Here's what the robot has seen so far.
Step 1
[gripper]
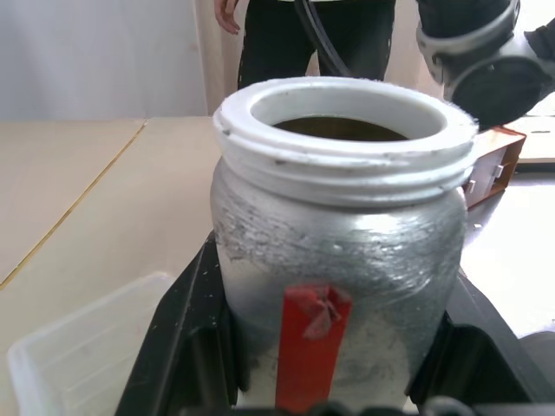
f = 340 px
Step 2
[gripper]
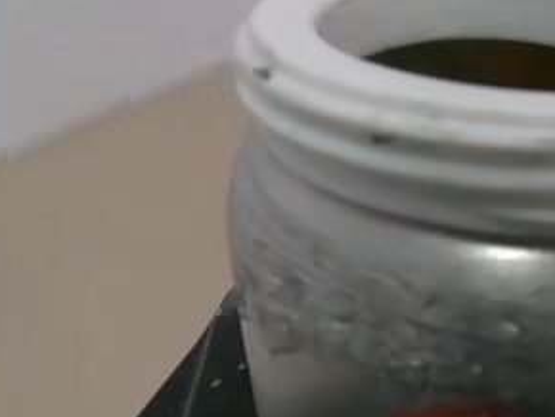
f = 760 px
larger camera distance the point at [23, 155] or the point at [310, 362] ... The point at [23, 155]
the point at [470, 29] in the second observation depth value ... 67 millimetres
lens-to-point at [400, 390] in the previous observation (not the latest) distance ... 65 millimetres
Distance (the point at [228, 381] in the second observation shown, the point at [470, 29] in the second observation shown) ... 39 millimetres
